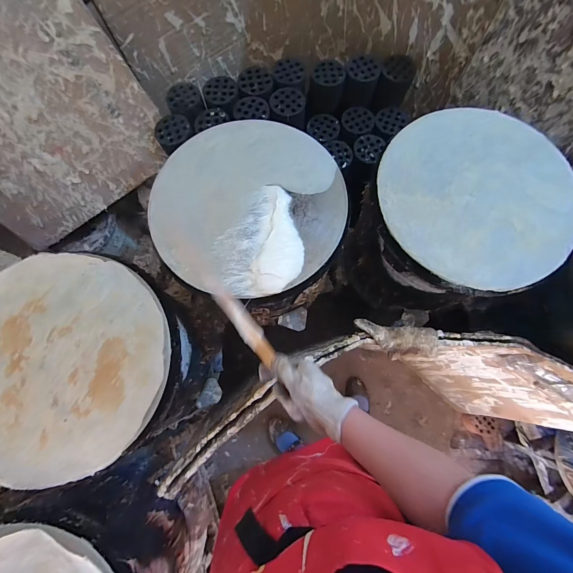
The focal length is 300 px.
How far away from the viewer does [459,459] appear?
4.135 feet

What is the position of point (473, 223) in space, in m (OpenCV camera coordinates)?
(0.353, -0.119, 0.573)

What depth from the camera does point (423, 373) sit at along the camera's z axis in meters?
1.325

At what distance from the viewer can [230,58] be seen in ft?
3.985

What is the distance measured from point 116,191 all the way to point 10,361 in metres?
0.706

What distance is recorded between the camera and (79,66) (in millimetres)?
830

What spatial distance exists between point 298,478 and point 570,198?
724 millimetres

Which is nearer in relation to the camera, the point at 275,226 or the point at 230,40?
the point at 275,226

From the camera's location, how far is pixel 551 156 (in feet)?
2.023

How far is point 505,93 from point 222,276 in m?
1.175

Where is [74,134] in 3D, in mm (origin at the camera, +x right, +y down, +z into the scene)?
(-643, -460, 921)

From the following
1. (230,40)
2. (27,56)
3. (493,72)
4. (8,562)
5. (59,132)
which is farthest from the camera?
(230,40)

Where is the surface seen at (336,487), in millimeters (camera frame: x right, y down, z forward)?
(65, 264, 398)

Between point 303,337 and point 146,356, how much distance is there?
948 mm

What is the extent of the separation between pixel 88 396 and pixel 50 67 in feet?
2.892

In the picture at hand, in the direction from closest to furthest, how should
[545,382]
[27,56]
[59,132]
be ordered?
[545,382]
[27,56]
[59,132]

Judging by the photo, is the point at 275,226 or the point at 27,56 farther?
the point at 27,56

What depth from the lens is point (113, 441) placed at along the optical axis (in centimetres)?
49.1

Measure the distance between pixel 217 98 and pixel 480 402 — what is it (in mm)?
1361

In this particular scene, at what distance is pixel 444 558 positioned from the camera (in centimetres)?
21.2

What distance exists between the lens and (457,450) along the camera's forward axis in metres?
1.282

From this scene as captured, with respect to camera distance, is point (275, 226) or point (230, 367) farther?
point (230, 367)

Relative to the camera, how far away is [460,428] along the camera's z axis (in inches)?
51.49
